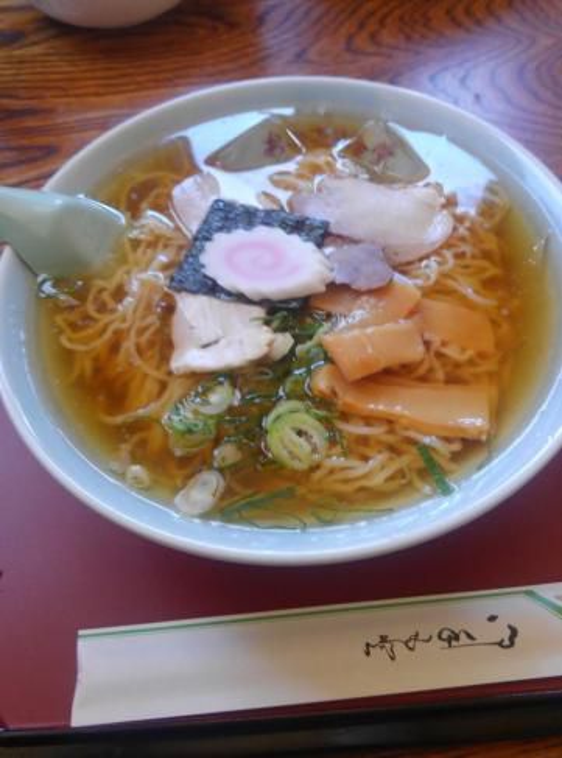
The sliced chicken @ (380, 215) appears at a camera distance of 42.9 centimetres.
The chopped green onion @ (296, 441) appears at a camera distance of 38.0 centimetres.
The nori seaweed sheet appears at a camera distance of 42.1 centimetres.
The spot at pixel (288, 167) appears at a camera distance of 45.8 centimetres.
The spot at pixel (338, 472) appears at a camera distance of 38.1 centimetres.
The spot at pixel (284, 301) appears at a camera distance of 40.5 centimetres.
From the viewpoint of this photo, the spot at pixel (333, 228) is 42.6 centimetres away.
